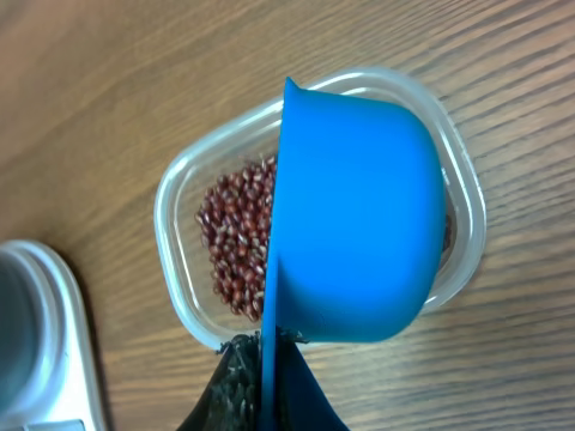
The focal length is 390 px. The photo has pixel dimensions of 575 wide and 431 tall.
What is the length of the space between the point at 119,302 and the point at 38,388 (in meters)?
0.090

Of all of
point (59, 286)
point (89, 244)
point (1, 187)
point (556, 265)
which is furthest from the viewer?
point (1, 187)

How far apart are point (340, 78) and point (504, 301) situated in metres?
0.148

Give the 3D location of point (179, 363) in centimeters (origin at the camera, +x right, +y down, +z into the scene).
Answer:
(-8.3, 11.3, 29.3)

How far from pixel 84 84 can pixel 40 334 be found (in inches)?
8.80

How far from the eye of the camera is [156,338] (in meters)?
0.302

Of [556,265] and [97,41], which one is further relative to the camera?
[97,41]

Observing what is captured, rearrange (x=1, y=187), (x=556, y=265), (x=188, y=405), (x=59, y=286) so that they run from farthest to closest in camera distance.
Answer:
(x=1, y=187)
(x=59, y=286)
(x=188, y=405)
(x=556, y=265)

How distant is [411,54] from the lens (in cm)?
24.1

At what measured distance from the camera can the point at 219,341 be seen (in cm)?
19.6

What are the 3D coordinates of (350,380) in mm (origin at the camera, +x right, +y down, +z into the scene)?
(39, 102, 243)

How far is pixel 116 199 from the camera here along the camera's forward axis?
32.8 centimetres

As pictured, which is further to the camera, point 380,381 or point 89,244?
point 89,244

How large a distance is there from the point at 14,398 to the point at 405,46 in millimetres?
376

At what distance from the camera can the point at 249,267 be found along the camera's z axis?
224 mm

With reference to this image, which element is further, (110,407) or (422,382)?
(110,407)

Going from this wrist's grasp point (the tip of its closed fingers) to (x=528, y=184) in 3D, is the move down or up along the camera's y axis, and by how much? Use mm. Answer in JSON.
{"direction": "up", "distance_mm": 51}

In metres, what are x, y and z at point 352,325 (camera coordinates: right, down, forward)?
(0.018, 0.031, 0.111)

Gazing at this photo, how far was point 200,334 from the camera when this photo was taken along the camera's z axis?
0.654 ft

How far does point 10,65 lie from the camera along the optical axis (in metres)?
0.401

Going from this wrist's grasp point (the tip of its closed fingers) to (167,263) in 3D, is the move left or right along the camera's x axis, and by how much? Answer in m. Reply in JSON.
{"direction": "left", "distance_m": 0.062}

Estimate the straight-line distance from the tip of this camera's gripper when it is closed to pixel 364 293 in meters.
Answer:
0.030

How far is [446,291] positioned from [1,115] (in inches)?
18.23

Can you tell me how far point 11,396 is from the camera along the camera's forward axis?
0.280 metres

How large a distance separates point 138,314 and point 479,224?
0.262 meters

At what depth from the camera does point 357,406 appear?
0.241 metres

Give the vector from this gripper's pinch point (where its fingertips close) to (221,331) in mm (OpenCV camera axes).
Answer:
(-31, 27, 110)
